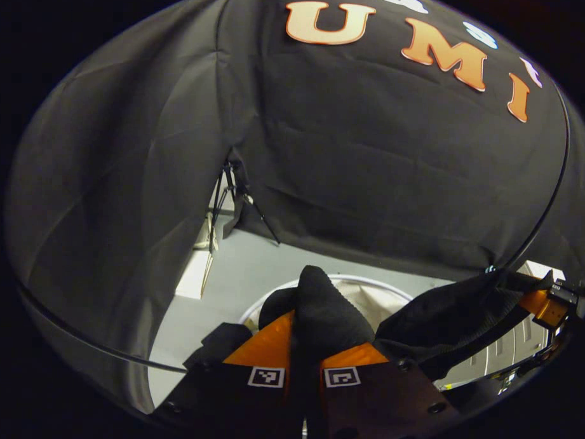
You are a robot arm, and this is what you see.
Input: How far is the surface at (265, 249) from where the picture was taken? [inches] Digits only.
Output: 41
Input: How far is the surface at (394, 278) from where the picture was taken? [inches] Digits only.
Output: 39
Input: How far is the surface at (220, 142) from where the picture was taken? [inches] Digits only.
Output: 29
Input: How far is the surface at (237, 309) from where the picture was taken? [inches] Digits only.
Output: 31
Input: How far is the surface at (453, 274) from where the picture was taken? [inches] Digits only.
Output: 37
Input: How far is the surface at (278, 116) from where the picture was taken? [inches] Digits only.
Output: 28
